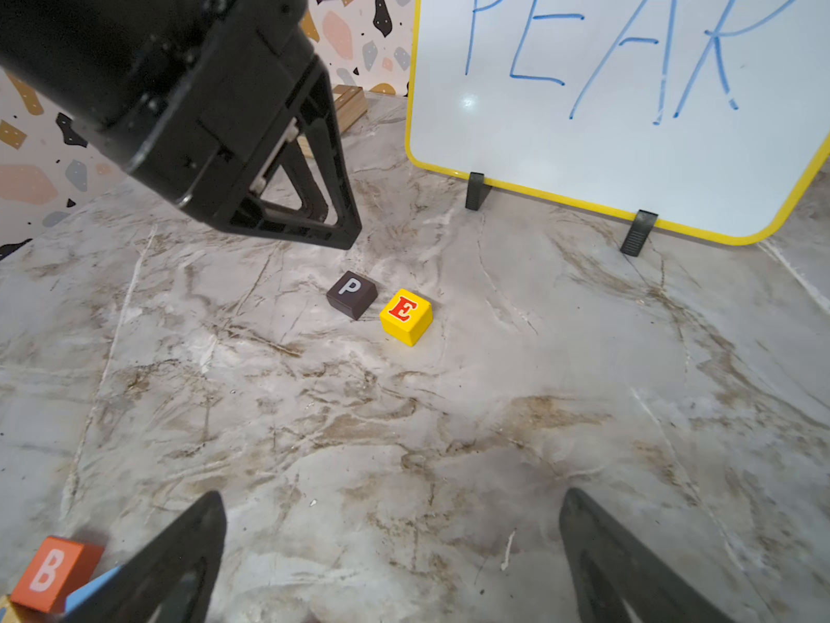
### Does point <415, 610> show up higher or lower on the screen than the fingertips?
lower

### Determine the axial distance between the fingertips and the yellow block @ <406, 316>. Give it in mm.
161 millimeters

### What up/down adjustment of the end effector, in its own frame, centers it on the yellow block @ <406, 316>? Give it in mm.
down by 30 millimeters

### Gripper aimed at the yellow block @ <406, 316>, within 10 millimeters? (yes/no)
no

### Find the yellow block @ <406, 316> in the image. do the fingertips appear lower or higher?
lower

